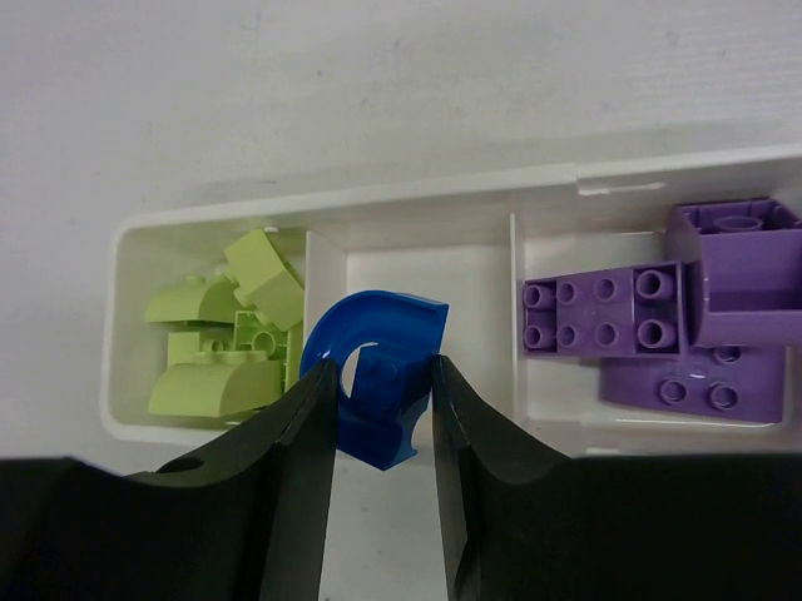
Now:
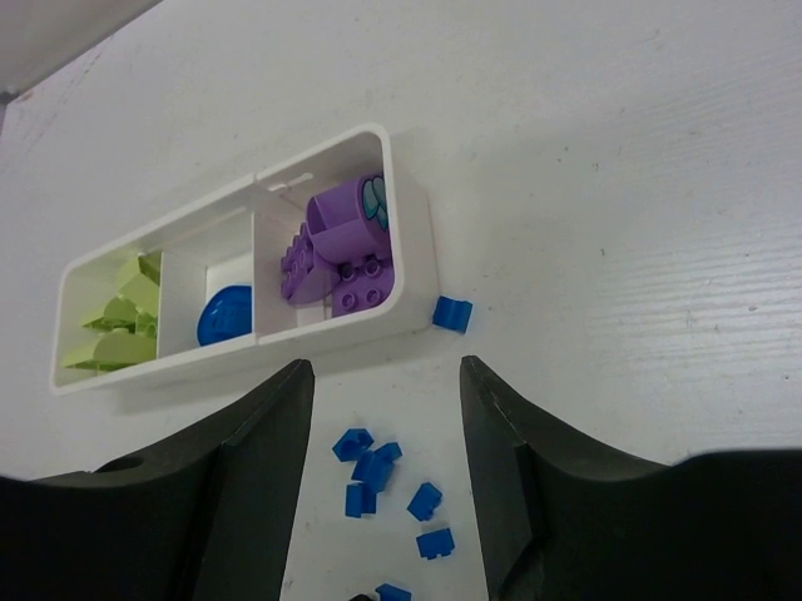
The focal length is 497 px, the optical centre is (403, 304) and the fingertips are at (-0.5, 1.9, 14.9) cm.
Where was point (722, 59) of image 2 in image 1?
out of view
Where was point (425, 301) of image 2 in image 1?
out of view
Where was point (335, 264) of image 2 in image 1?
[700, 348]
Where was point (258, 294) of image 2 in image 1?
[516, 345]
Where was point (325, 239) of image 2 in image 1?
[739, 325]
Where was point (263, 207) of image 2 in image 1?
[532, 208]
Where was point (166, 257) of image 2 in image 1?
[312, 240]
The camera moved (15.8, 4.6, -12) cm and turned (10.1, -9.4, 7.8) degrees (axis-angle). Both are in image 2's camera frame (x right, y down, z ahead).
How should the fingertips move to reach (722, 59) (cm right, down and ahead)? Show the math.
Same point in image 1: out of view, so can't triangulate
Depth by eye ~ 22.3 cm
Right of the camera ~ 14.5 cm
Down from the camera ~ -11.2 cm
Offset = (right, down, depth) - fingertips = (14.5, -11.2, 22.3) - (-0.5, 1.9, 14.9) = (15.0, -13.1, 7.4) cm
Would the fingertips close on that exact spot? no
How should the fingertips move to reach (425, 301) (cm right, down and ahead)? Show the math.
Same point in image 1: out of view, so can't triangulate
Depth by eye ~ 24.5 cm
Right of the camera = (x - centre x) * depth / focal length = (425 - 403) * 24.5 / 497 = 1.1 cm
Down from the camera = (y - centre y) * depth / focal length = (301 - 304) * 24.5 / 497 = -0.1 cm
Offset = (right, down, depth) - fingertips = (1.1, -0.1, 24.5) - (-0.5, 1.9, 14.9) = (1.6, -2.0, 9.6) cm
Would the fingertips close on that exact spot? no
